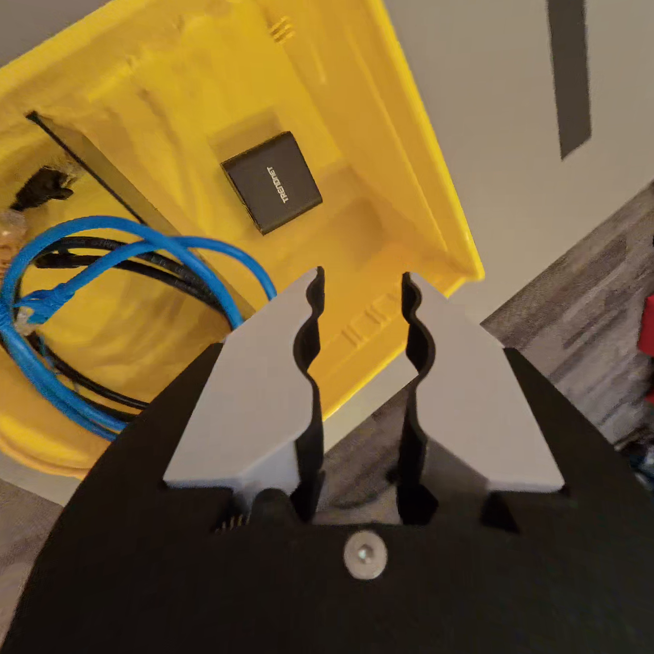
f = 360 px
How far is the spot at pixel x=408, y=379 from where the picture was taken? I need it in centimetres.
Somewhere near 40.7 centimetres.
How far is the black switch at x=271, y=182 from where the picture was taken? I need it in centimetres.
Somewhere near 24.3 centimetres.
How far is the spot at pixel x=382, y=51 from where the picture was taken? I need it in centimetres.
Somewhere near 16.2 centimetres.
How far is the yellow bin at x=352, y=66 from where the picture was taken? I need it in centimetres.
Somewhere near 18.7 centimetres.
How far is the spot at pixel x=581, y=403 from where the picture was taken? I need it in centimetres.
Somewhere near 208.3 centimetres.
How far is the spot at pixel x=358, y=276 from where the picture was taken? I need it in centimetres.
Somewhere near 31.0 centimetres.
